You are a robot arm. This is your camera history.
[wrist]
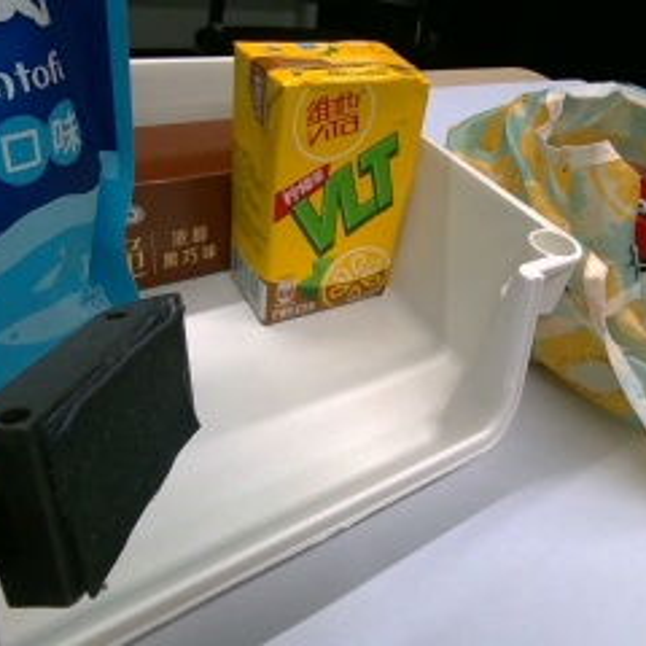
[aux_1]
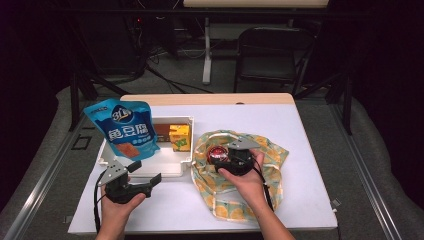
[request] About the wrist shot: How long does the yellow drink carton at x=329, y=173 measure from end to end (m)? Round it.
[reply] Roughly 0.11 m
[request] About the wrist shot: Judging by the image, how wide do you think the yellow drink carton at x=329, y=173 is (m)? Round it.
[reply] Roughly 0.07 m
